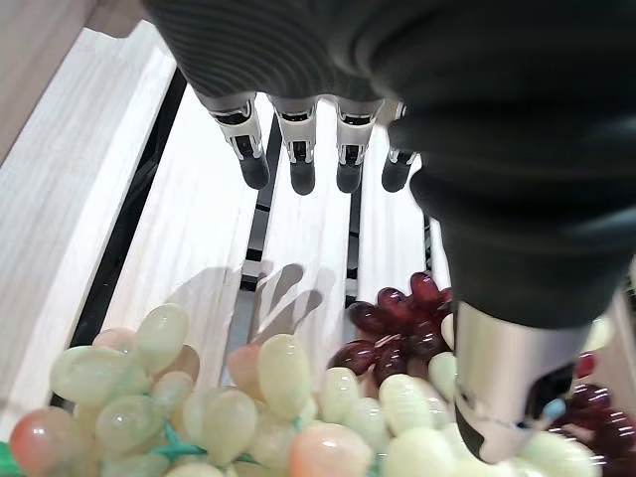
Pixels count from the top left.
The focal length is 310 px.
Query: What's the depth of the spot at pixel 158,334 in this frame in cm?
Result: 13.6 centimeters from the camera.
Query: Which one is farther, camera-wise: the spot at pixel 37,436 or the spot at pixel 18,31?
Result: The farther one is the spot at pixel 18,31.
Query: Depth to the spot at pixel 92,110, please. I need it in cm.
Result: Estimated at 18.4 centimeters.
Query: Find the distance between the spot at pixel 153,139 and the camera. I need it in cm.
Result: Looks like 19.6 centimeters.
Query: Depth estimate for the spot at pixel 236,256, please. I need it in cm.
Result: Roughly 19.5 centimeters.
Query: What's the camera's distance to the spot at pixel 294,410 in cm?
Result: Close to 13.0 centimeters.
